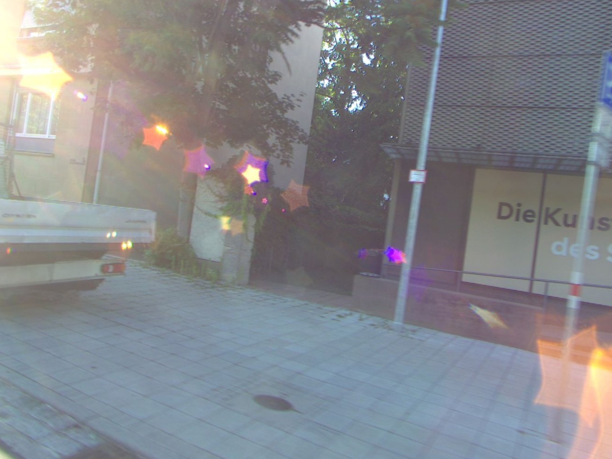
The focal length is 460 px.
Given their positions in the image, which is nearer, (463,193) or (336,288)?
(463,193)

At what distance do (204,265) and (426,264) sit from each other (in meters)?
5.06

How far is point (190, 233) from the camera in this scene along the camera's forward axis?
1055 cm

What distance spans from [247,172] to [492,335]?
552cm

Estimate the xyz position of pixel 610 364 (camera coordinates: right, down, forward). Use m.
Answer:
(4.33, 1.84, 6.54)

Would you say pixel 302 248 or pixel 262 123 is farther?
pixel 302 248

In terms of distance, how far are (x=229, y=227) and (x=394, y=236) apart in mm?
3737

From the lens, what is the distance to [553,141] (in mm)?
9219

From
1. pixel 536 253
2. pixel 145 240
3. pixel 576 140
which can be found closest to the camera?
pixel 145 240

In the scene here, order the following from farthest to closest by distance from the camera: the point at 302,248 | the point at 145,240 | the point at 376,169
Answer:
the point at 376,169
the point at 302,248
the point at 145,240

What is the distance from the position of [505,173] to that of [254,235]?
18.9ft

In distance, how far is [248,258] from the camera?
33.0 ft

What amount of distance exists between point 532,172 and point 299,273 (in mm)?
6924

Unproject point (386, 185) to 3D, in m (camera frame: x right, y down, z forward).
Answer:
(4.44, -2.34, 25.37)

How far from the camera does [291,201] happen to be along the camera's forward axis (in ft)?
45.8

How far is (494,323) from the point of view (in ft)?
24.0

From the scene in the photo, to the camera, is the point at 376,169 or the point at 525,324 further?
the point at 376,169

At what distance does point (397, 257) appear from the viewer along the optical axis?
10479 millimetres

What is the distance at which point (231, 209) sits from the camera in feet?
32.7

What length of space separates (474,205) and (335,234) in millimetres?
6729

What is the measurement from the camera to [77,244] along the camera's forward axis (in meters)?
5.01

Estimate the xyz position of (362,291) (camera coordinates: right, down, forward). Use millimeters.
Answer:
(1040, 1091, 8418)

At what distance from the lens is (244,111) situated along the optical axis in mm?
11098
